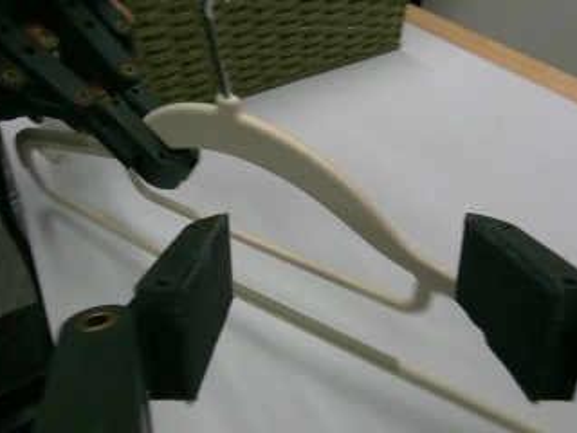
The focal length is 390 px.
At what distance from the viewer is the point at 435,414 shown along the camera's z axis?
0.195 metres

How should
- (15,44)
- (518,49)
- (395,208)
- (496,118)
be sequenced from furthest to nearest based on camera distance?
(518,49)
(496,118)
(395,208)
(15,44)

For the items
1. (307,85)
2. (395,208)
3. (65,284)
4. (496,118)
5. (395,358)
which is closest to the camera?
(395,358)

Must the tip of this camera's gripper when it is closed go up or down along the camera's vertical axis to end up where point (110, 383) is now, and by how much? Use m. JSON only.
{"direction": "down", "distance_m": 0.017}

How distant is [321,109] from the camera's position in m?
0.390

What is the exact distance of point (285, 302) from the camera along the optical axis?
9.68 inches

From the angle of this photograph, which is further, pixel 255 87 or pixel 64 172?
pixel 255 87

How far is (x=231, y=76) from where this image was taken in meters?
0.385

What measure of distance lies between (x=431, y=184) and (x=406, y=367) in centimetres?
15.5

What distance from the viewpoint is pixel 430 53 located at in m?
0.466

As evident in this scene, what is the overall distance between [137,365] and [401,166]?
11.79 inches

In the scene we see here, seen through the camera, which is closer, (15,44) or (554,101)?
(15,44)

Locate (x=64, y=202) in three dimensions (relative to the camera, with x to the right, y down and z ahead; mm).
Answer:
(-173, -10, 312)

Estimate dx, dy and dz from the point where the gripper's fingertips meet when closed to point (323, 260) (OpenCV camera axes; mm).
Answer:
(9, 24, 154)

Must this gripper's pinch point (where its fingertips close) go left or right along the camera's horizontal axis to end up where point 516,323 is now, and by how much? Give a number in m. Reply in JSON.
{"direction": "right", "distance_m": 0.032}

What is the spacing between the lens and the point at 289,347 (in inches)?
8.88

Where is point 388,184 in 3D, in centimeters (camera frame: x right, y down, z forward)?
(8.1, -2.6, 31.3)

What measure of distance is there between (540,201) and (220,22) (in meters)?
0.305

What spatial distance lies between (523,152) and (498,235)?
0.299 metres

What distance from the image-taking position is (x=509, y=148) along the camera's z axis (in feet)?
1.109

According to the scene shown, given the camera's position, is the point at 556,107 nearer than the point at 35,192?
No

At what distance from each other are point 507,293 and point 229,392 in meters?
0.169

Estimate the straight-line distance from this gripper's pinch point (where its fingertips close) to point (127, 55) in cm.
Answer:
13.3

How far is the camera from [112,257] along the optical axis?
277 millimetres

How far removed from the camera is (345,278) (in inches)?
9.97

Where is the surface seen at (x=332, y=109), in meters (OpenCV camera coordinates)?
(0.045, -0.107, 0.389)
